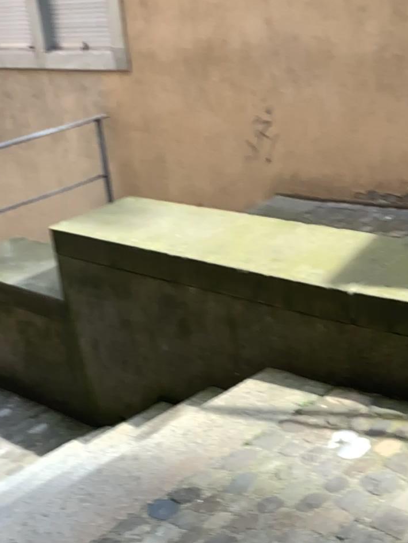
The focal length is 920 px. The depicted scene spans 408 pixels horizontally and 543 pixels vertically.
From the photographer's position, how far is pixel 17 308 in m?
4.47

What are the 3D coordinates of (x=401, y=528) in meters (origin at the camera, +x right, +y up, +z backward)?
(0.51, -0.67, -2.43)

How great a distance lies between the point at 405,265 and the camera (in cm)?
312

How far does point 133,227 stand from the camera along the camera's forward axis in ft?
12.7

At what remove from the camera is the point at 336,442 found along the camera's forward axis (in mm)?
2836

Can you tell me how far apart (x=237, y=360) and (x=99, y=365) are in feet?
2.75

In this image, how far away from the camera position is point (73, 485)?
9.61ft

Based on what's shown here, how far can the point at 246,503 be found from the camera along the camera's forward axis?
102 inches

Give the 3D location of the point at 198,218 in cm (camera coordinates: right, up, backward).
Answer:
(-2, 23, -400)

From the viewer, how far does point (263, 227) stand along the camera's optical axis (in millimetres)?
3792

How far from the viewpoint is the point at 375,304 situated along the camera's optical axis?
2.96 meters

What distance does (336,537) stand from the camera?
2.42 metres

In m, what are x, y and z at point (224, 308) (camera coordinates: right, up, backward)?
(0.08, -0.14, -3.43)
